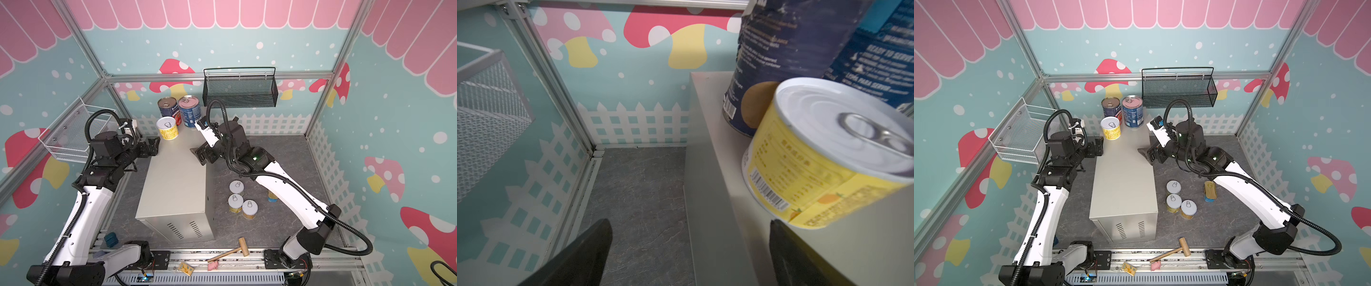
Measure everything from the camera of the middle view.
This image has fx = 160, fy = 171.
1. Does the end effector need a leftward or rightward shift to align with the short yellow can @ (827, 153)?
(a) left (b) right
b
